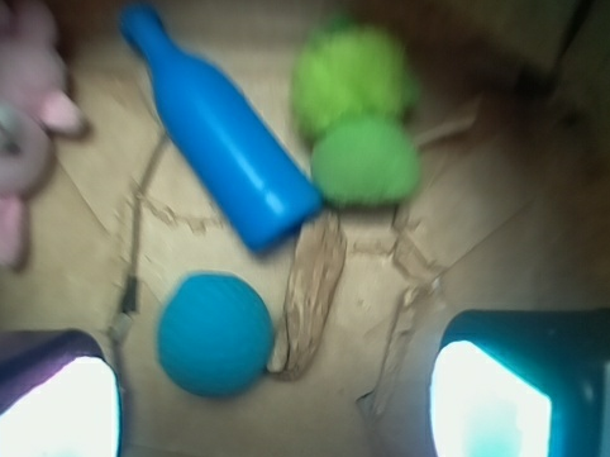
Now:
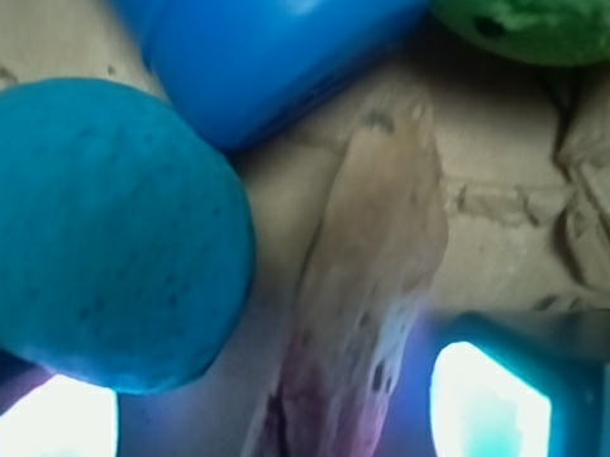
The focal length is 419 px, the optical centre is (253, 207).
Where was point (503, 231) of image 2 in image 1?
[374, 257]
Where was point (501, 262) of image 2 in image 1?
[373, 271]
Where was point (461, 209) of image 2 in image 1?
[356, 250]
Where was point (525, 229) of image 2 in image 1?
[384, 256]
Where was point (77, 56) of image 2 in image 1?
[198, 202]
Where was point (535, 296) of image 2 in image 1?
[390, 284]
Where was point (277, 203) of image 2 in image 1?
[280, 253]
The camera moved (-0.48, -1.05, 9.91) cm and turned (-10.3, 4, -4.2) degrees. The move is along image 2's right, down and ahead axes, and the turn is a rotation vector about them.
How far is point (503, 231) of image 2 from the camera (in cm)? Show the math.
In image 1: (374, 257)
Lens distortion: too large to triangulate
Estimated depth ≈ 6.3 cm
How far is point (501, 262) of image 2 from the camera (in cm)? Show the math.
In image 1: (373, 271)
Lens distortion: too large to triangulate
Estimated depth ≈ 6.3 cm
